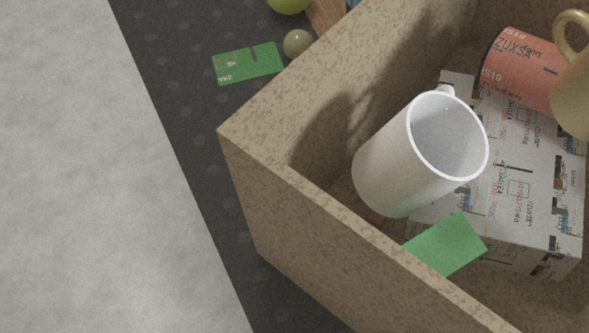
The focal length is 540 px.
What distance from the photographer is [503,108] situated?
0.575 meters

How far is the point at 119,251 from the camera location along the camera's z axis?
1273 mm

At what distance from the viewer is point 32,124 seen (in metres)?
1.492

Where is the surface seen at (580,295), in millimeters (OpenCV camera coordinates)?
(285, 128, 521)

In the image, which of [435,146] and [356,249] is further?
[435,146]

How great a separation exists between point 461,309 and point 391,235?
0.863 feet

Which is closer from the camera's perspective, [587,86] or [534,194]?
[587,86]

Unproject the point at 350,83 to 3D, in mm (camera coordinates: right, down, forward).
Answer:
(52, -76, 499)

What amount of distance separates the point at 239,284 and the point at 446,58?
375 mm

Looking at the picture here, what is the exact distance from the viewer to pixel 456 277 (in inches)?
21.32

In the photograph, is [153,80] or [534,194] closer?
[534,194]

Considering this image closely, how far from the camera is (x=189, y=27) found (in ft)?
2.517

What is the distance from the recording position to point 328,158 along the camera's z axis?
55.6 centimetres

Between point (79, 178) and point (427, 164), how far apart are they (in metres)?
1.160

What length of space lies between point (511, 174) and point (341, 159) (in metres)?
0.176

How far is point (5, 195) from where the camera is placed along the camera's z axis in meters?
1.379

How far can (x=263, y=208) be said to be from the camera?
44.6 centimetres
